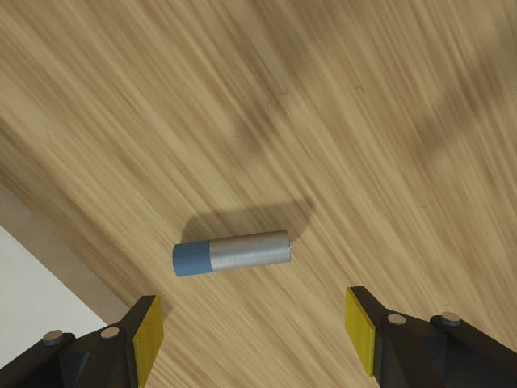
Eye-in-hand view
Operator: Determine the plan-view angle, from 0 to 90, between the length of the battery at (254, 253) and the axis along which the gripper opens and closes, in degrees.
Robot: 6°
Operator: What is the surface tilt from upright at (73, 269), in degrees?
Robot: 0°
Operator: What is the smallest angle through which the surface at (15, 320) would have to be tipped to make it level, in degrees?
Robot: 0°
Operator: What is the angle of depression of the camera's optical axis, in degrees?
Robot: 69°
